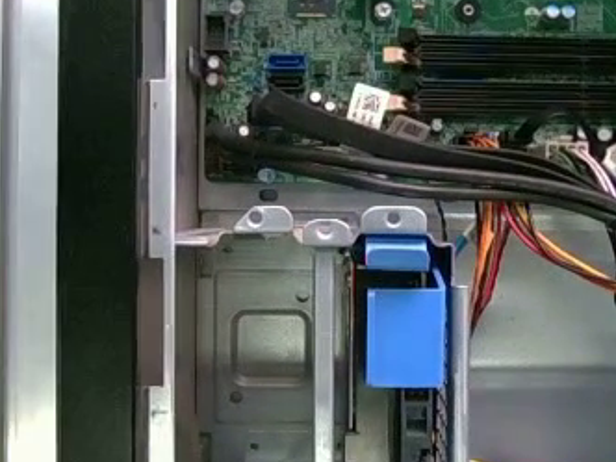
How far off is the spot at (240, 433) from whoever took this picture? Use centimeters. Return JSON.
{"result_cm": 35.0}
How far off is the spot at (422, 301) from whoever took this picture? Use centimeters. Return JSON.
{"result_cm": 19.3}
How far off is the spot at (45, 427) from whoever took this picture? Use centimeters. Return JSON.
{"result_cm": 36.1}
How far off is the spot at (420, 245) from whoever took this picture? Use centimeters. Return JSON.
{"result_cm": 19.1}
How far off is the spot at (557, 353) from whoever took this picture? Use centimeters. Return JSON.
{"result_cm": 34.6}
How far off is the spot at (600, 169) from whoever took this picture? Use centimeters. Return JSON.
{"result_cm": 28.9}
Taking depth into account, what's the distance between the spot at (45, 427) and the spot at (240, 433)? Use centimeters. Return JSON.
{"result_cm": 9.4}
What depth does the camera see the spot at (307, 6) at? Use centimeters. Return JSON.
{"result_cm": 32.9}
